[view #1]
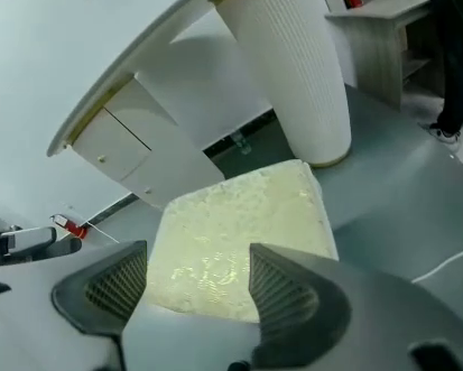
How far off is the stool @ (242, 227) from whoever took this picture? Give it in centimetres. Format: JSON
{"answer_cm": 28.1}
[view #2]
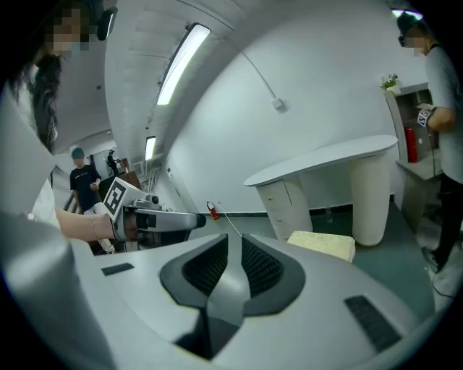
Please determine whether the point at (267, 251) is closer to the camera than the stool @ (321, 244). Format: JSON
{"answer": true}
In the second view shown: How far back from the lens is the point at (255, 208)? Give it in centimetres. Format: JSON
{"answer_cm": 155.5}
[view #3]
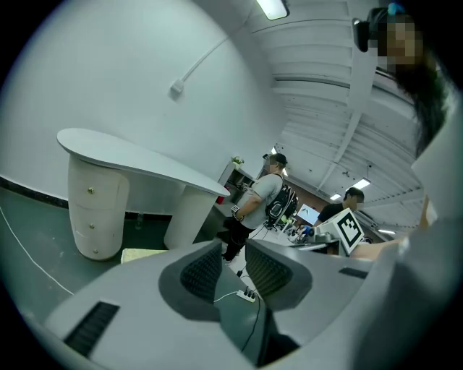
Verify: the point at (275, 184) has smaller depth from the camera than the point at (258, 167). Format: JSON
{"answer": true}
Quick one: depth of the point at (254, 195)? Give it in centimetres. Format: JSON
{"answer_cm": 97.6}
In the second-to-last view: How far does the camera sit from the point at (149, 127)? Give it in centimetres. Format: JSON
{"answer_cm": 193.0}
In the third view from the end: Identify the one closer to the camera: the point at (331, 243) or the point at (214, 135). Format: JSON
{"answer": "point at (331, 243)"}
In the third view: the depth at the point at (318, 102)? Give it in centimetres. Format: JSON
{"answer_cm": 113.4}
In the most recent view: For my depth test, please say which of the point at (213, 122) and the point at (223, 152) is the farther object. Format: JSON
{"answer": "point at (223, 152)"}
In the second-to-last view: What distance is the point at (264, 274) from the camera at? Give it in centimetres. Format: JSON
{"answer_cm": 6.9}
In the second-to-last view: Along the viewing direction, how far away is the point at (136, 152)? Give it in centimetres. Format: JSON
{"answer_cm": 243.6}
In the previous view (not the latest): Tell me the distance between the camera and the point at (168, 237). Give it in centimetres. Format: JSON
{"answer_cm": 16.0}
